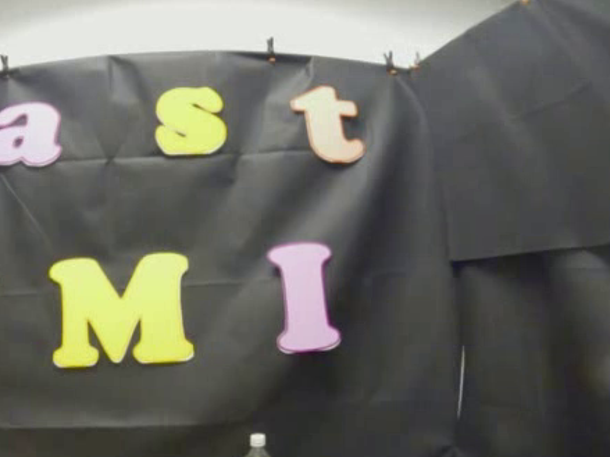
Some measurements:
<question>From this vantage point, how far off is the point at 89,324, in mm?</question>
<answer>I'd say 990 millimeters.</answer>
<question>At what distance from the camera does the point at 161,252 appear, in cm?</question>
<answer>Close to 111.5 centimeters.</answer>
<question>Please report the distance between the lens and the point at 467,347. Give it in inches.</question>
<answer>That's 47.6 inches.</answer>
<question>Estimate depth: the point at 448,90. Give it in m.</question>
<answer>Approximately 1.357 meters.</answer>
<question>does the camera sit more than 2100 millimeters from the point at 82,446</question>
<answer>no</answer>
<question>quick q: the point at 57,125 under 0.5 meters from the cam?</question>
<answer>no</answer>
